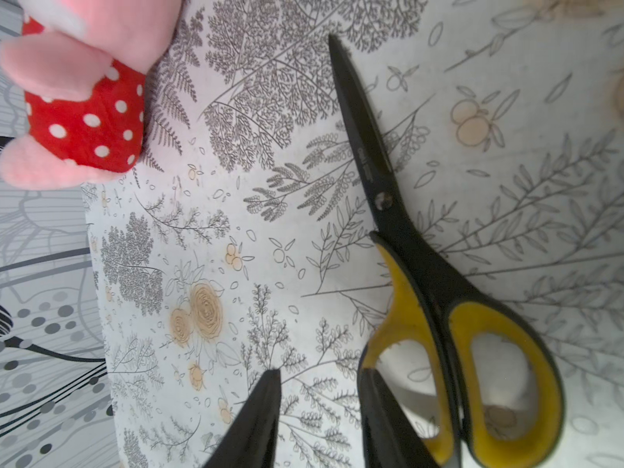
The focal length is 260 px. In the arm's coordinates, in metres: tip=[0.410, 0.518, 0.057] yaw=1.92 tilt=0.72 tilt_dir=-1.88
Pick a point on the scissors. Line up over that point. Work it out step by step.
Scissors: pixel (441, 311)
Where the gripper would land: (365, 344)
Offset right in the picture ≈ 0.034 m
Offset up in the picture ≈ 0.023 m
Picture right, in the arm's axes = (cos(yaw), sin(yaw)) = (cos(1.92), sin(1.92)) = (-0.342, 0.940)
Picture up, in the arm's axes = (-sin(yaw), cos(yaw)) = (-0.940, -0.342)
Move = offset right · picture right + offset up · picture up = 0.034 · (-0.342, 0.940) + 0.023 · (-0.940, -0.342) = (-0.033, 0.024) m
New position = tip + move = (0.410, 0.518) + (-0.033, 0.024) = (0.377, 0.542) m
Length of the move = √((-0.033)² + 0.024²) = 0.041 m
Lined up already (within 0.02 m)? 0.041 ≥ 0.02, so no
